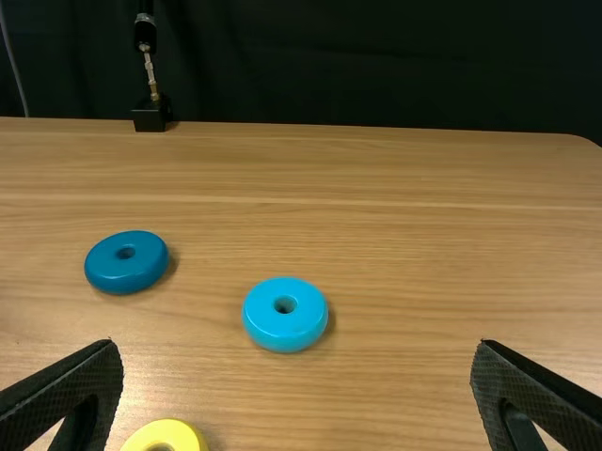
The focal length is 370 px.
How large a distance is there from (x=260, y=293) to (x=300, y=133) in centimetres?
35.6

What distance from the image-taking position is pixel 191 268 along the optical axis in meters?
0.325

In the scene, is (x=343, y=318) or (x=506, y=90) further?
(x=506, y=90)

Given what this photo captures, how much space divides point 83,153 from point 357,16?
1.564ft

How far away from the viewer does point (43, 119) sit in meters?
0.598

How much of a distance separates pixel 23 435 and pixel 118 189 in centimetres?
40.8

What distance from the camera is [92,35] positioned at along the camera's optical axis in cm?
64.5

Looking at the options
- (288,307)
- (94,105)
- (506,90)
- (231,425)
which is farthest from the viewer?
(94,105)

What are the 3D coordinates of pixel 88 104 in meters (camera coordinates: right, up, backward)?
(-0.410, 0.244, -0.719)

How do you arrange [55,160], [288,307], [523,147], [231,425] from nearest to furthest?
[231,425]
[288,307]
[55,160]
[523,147]

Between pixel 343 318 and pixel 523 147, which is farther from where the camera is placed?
pixel 523 147

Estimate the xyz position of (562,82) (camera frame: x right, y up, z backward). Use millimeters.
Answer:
(456, 248, -616)

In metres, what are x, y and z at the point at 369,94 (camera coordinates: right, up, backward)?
(0.135, 0.242, -0.663)

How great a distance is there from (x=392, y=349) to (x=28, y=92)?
2.730 ft

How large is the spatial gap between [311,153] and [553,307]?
336mm

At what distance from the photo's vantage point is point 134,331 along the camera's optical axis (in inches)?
10.64

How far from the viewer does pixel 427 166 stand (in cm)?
49.1

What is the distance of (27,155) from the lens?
49.4 centimetres

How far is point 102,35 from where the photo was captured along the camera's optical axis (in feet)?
2.112

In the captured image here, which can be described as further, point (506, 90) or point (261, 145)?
point (506, 90)

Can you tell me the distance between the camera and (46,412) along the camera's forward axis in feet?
0.226

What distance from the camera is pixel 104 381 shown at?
0.088 metres

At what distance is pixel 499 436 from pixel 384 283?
9.30 inches
